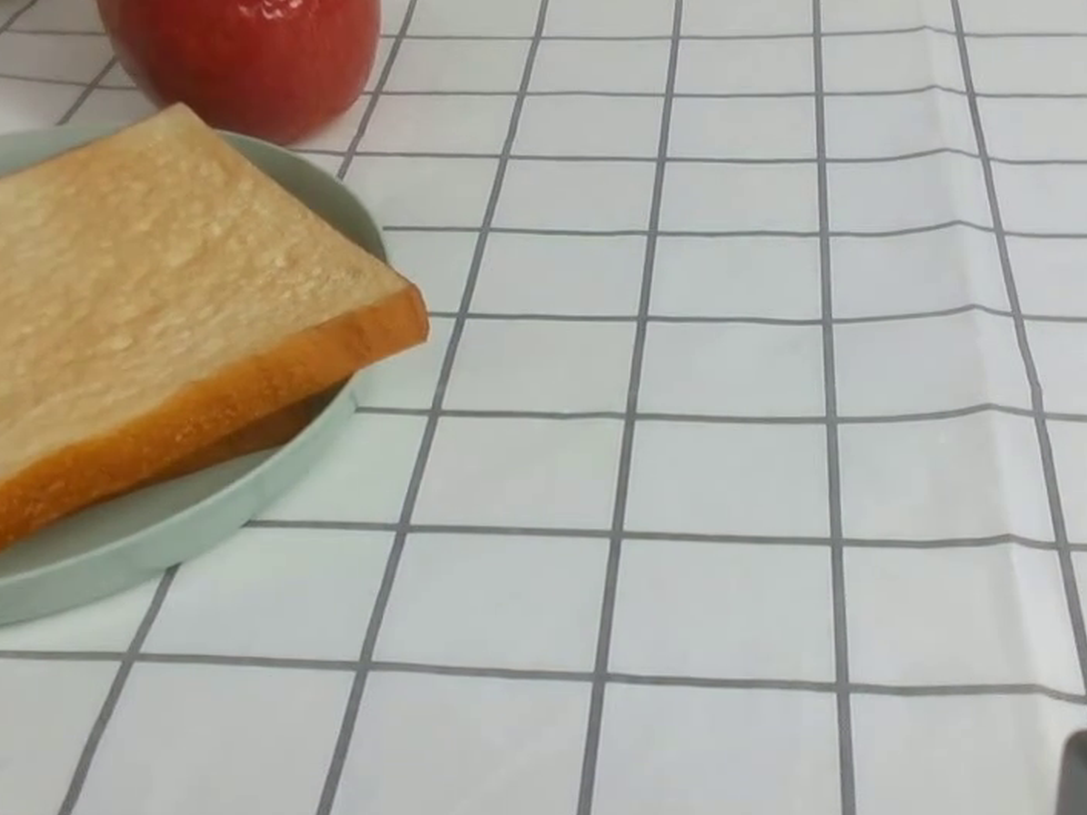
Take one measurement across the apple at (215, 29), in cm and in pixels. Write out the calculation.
Actual size ~ 7.8 cm
Edges: (106, 29), (380, 29)
Size in pixels = 380 - 106 = 274 px
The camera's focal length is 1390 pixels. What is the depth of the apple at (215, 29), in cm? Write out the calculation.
Depth = focal length * actual size / size in pixels = 1390 * 7.8 / 274 = 39.6 cm
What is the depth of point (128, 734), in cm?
27.4
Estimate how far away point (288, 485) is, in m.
0.32
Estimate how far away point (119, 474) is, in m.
0.29
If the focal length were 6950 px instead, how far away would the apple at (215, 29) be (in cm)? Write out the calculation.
Depth = focal length * actual size / size in pixels = 6950 * 7.8 / 274 = 197.8 cm
